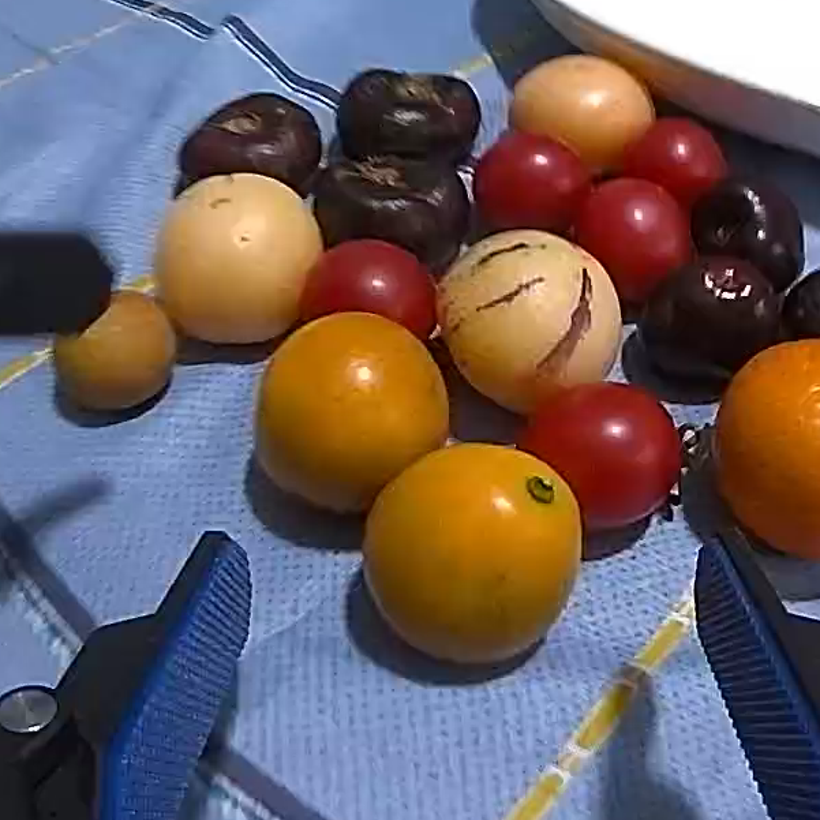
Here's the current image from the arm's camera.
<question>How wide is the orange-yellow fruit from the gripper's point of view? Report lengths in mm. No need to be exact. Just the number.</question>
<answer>36</answer>
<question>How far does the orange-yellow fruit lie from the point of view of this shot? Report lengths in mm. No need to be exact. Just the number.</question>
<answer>126</answer>
